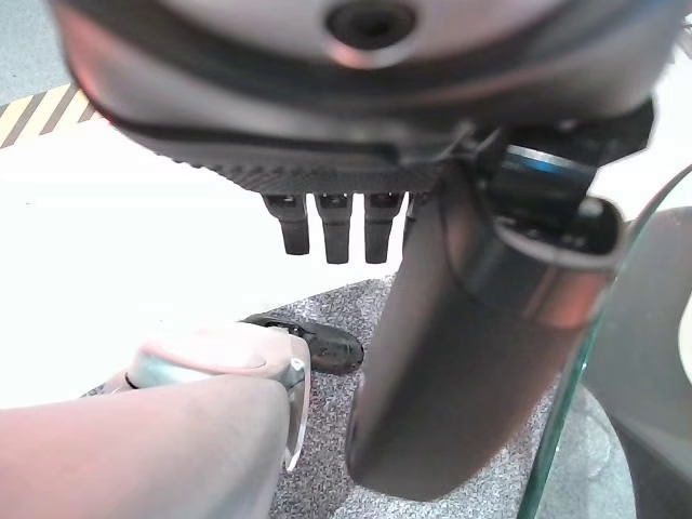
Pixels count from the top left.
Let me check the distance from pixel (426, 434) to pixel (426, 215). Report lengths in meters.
roughly 0.06 meters
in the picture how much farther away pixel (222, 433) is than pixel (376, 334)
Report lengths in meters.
Close to 0.04 meters.
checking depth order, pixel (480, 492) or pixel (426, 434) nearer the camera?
Pixel (426, 434) is the nearer one.
